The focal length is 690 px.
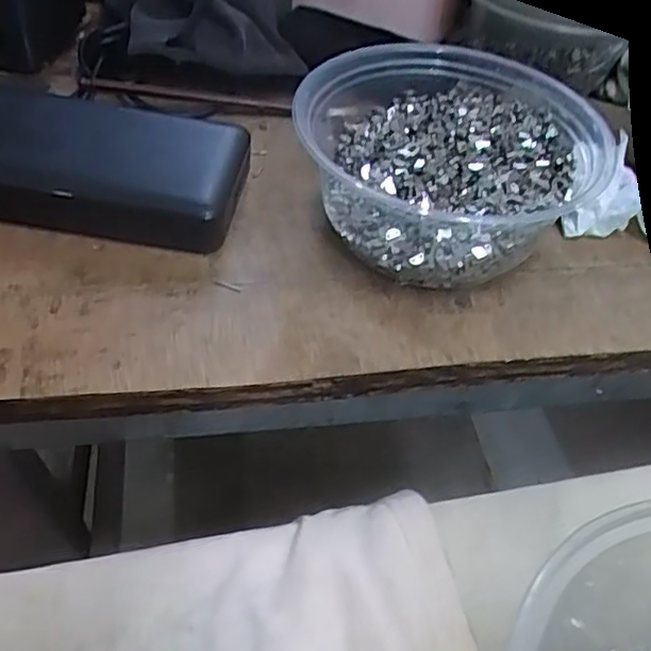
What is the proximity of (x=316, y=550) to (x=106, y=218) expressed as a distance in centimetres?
16.8

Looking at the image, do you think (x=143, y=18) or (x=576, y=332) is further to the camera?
(x=143, y=18)

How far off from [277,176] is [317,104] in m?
0.056

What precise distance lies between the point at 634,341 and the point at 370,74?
17.1 centimetres

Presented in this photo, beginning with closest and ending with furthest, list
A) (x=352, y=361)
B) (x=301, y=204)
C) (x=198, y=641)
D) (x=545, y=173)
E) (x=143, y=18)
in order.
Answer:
(x=198, y=641) < (x=352, y=361) < (x=545, y=173) < (x=301, y=204) < (x=143, y=18)

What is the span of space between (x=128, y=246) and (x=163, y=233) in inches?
0.71

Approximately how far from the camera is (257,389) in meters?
0.265

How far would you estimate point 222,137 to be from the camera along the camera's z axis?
13.01 inches

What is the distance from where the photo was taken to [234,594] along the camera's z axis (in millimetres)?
234

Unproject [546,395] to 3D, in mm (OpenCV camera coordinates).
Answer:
(109, 34, 342)

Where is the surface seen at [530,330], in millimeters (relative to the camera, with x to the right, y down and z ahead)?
(87, 2, 293)

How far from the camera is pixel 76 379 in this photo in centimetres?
25.5

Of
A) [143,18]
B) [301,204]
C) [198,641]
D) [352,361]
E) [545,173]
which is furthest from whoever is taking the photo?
[143,18]

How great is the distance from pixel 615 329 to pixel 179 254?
0.193 metres

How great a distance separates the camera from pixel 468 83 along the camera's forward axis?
1.110ft

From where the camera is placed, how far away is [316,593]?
23.4 centimetres

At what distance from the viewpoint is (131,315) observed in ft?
0.924

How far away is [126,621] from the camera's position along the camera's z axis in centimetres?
22.7

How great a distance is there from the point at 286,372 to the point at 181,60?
8.22 inches

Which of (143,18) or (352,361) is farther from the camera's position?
(143,18)

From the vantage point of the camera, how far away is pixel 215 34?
37.6 cm

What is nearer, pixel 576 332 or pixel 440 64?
pixel 576 332

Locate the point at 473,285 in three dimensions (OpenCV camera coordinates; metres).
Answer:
(0.066, -0.018, 0.307)
